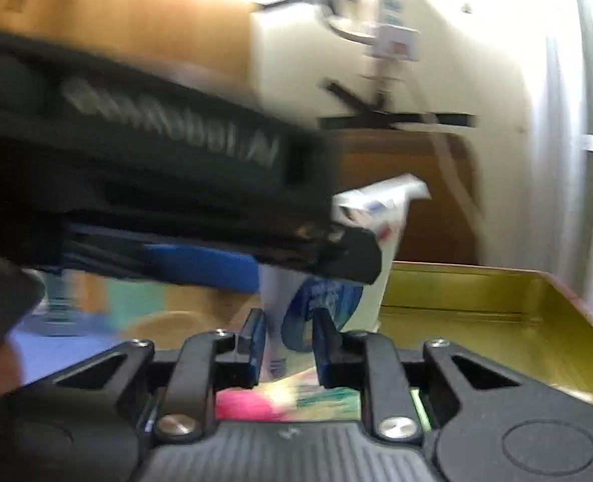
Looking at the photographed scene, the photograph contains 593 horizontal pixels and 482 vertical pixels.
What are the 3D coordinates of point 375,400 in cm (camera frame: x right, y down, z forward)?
(1.6, 3.1, 6.8)

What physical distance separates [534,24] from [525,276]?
38.3 centimetres

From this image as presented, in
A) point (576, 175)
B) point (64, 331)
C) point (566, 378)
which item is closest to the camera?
point (566, 378)

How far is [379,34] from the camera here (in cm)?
39.0

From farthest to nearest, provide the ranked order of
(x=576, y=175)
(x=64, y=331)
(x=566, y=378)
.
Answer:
1. (x=576, y=175)
2. (x=64, y=331)
3. (x=566, y=378)

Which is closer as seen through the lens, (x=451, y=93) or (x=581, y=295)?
(x=581, y=295)

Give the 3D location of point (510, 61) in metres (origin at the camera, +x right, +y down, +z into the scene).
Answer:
(0.339, -0.278, 0.470)

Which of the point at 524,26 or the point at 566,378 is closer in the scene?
the point at 566,378

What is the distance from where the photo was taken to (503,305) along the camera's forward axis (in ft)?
1.335

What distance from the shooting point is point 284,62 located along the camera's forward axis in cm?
45.8

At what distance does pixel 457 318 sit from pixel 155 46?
20.68 inches

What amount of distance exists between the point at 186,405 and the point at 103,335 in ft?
1.348

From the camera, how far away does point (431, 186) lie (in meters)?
0.474

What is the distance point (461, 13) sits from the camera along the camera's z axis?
451mm

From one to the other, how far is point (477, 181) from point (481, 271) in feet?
0.517

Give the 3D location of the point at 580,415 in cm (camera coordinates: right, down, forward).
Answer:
(5.5, 3.4, 5.1)

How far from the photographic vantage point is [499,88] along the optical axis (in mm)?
481

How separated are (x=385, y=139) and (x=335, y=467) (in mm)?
462

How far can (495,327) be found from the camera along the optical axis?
390mm

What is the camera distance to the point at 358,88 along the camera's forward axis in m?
0.469

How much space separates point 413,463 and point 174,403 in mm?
45

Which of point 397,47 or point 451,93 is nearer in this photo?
point 397,47

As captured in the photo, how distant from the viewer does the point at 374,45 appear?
0.395 m
